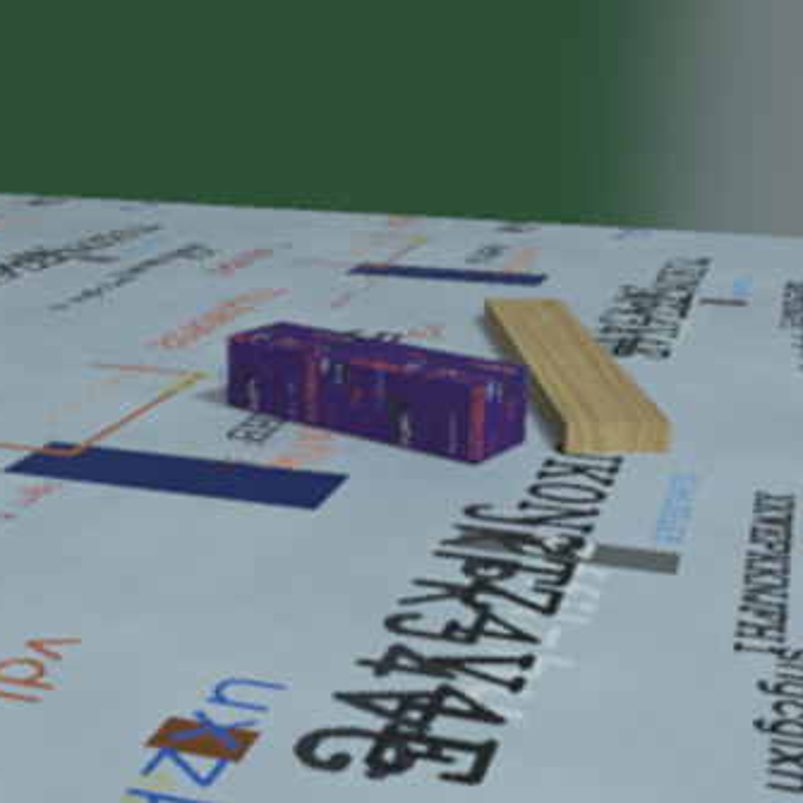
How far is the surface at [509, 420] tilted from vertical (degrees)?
0°
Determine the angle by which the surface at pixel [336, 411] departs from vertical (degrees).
0°
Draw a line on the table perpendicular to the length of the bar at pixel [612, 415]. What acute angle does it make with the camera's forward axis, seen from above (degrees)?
85°
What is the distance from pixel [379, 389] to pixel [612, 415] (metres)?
0.07 meters
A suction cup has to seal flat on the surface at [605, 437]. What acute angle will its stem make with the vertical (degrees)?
88°
